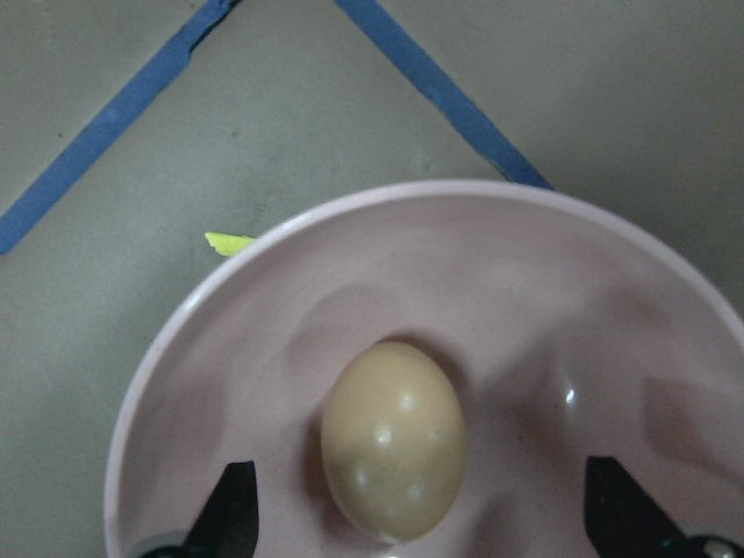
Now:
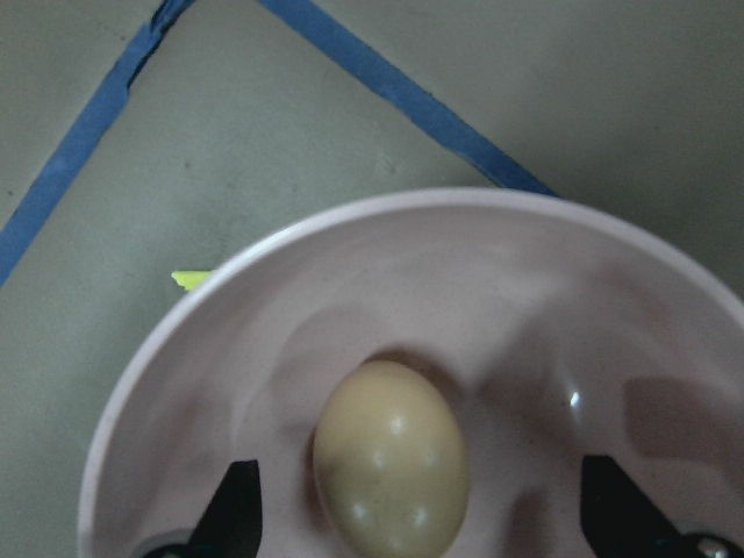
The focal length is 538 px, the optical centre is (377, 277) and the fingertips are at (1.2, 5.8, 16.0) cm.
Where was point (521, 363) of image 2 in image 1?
[524, 361]
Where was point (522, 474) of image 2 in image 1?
[507, 468]
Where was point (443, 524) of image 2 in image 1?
[438, 500]
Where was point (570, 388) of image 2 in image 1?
[566, 390]
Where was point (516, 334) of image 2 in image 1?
[524, 332]
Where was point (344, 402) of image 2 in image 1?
[358, 376]
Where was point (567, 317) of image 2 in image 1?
[576, 321]
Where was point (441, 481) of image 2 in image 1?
[442, 458]
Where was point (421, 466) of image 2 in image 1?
[425, 443]
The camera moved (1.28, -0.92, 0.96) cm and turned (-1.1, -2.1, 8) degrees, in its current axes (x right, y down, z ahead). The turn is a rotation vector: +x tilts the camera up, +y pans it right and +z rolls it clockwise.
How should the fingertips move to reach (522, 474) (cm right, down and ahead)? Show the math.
Same point in image 1: (507, 468)
Lens distortion: small
With the camera's turn undone = (507, 468) rotated by (1.1, 2.1, -8) degrees = (552, 437)
Parallax in y = 437 − 474 = -37 px
Pixels from centre = 437 − 277 = 160 px
Depth = (focal length × move down − pixels from centre × move ahead) ÷ parallax = (538 × (-0.92) − 160 × 0.96) ÷ (-37) = (-494.96 − 153.6) ÷ (-37) = -648.56 ÷ (-37) = 17.5 cm
Right of the camera = (x − centre x) × depth ÷ focal length = (522 − 377) × 17.5 ÷ 538 = 4.7 cm
Down from the camera = (y − centre y) × depth ÷ focal length = (474 − 277) × 17.5 ÷ 538 = 6.4 cm
From the fingertips = (right, down, depth) − fingertips = (4.7, 6.4, 17.5) − (1.2, 5.8, 16.0) = (3.5, 0.6, 1.5) cm
Between the fingers? maybe
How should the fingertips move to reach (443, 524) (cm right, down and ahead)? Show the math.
Same point in image 1: (438, 500)
Lens distortion: small
With the camera's turn undone = (438, 500) rotated by (1.1, 2.1, -8) degrees = (487, 477)
Parallax in y = 477 − 524 = -47 px
Pixels from centre = 477 − 277 = 200 px
Depth = (focal length × move down − pixels from centre × move ahead) ÷ parallax = (538 × (-0.92) − 200 × 0.96) ÷ (-47) = (-494.96 − 192) ÷ (-47) = -686.96 ÷ (-47) = 14.6 cm
Right of the camera = (x − centre x) × depth ÷ focal length = (443 − 377) × 14.6 ÷ 538 = 1.8 cm
Down from the camera = (y − centre y) × depth ÷ focal length = (524 − 277) × 14.6 ÷ 538 = 6.7 cm
From the fingertips = (right, down, depth) − fingertips = (1.8, 6.7, 14.6) − (1.2, 5.8, 16.0) = (0.6, 0.9, -1.4) cm
Between the fingers? yes
